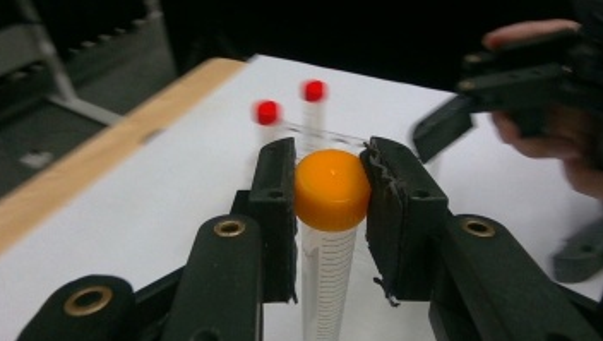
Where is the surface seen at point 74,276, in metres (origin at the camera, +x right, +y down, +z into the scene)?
(-0.198, 0.093, 0.321)

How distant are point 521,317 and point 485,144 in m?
0.45

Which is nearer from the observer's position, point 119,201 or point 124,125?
point 119,201

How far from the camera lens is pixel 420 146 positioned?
20.5 cm

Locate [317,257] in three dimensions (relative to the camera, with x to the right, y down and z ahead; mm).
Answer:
(4, 22, 96)

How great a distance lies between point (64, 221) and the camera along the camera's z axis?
36.7cm

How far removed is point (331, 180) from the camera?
0.09 meters

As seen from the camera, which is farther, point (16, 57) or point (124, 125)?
point (16, 57)

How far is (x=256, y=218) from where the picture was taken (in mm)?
75

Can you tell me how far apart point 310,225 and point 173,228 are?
11.93 inches

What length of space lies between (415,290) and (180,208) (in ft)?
1.10

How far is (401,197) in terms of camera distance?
0.07m

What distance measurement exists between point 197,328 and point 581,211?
1.425ft

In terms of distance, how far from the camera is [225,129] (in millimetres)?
483

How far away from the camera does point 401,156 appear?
8.7 cm

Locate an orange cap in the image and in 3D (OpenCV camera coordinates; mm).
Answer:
[331, 189], at (7, 4, 85)

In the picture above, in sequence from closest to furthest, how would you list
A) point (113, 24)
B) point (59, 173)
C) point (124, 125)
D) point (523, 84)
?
point (523, 84)
point (59, 173)
point (124, 125)
point (113, 24)

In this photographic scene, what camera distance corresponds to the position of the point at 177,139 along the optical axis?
46.7 cm
